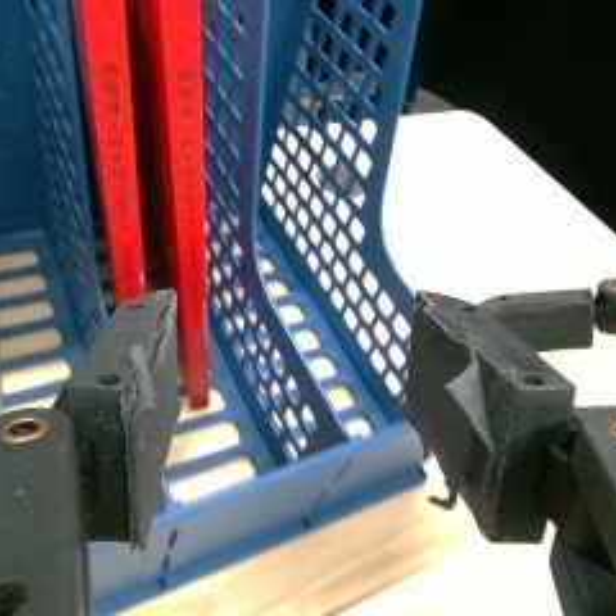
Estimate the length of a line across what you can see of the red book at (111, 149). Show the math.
Actual span ≈ 1.2 cm
Edges: (94, 151), (135, 147)
Span in pixels = sqrt((135 - 94)^2 + (151 - 147)^2) = 41 px
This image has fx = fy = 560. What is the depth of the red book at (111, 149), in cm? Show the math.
Distance from the camera = focal length * actual span / span in pixels = 560 * 1.2 / 41 = 16.4 cm
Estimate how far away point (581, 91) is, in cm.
129.0
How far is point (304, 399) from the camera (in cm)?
28.0
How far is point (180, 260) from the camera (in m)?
0.221
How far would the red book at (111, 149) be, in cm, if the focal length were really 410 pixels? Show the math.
Distance from the camera = focal length * actual span / span in pixels = 410 * 1.2 / 41 = 12.0 cm
